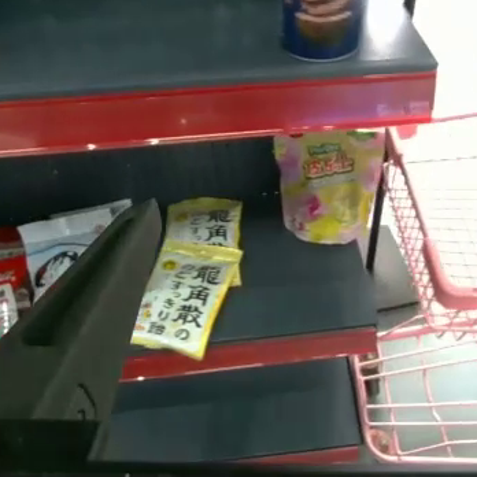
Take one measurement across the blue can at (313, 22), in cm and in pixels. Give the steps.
Real span ≈ 6.0 cm
Edge pixels: (283, 22), (361, 22)
Apparent span = 361 - 283 = 78 px
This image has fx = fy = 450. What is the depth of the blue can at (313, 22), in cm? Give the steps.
Distance = focal length · real span / apparent span = 450 · 6.0 / 78 = 34.6 cm
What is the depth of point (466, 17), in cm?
238.8
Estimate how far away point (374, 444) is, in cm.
93.7
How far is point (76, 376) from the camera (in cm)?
7.7
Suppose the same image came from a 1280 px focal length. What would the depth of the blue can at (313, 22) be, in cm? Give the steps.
Distance = focal length · real span / apparent span = 1280 · 6.0 / 78 = 98.5 cm
